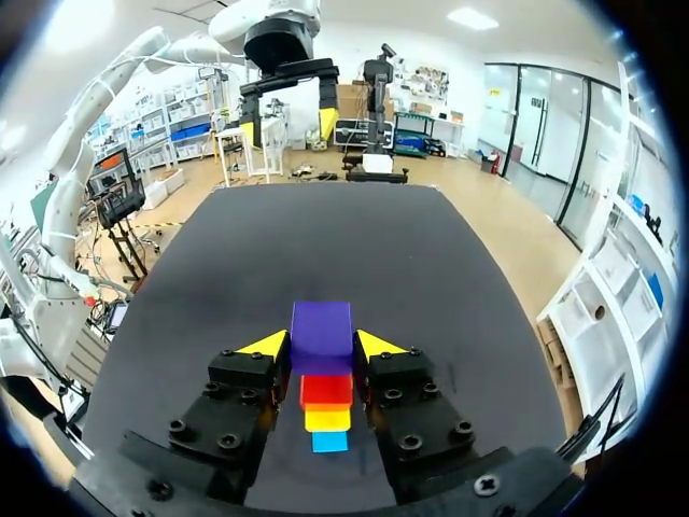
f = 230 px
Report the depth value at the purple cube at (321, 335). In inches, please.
It's roughly 3.9 inches from the lens.
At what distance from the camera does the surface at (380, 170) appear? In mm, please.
That's 2283 millimetres.
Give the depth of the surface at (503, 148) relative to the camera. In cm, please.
That's 323.2 centimetres.
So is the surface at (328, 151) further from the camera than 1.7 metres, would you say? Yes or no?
yes
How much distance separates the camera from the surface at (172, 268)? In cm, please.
It's about 35.4 centimetres away.
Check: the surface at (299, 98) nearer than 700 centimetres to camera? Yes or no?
yes
